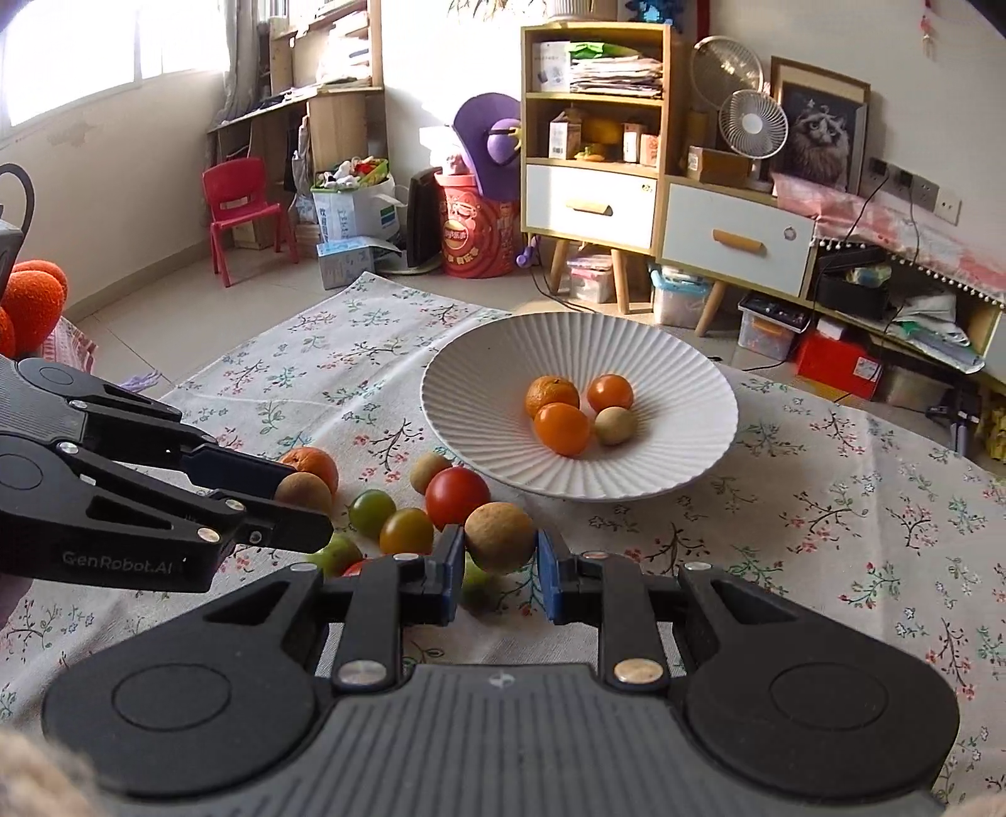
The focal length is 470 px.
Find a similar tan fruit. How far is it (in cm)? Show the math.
Pixel: (500, 535)
Edge pixels: (499, 502), (499, 574)
Apparent size = 574 - 502 = 72 px
Real size ≈ 2.3 cm
Depth = focal length · real size / apparent size = 470 · 2.3 / 72 = 15.0 cm
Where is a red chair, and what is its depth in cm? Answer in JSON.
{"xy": [243, 208], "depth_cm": 164.0}
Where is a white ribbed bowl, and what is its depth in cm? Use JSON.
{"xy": [679, 409], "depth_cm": 30.1}
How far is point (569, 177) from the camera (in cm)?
105.2
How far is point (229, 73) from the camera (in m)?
1.528
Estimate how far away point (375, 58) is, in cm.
134.6
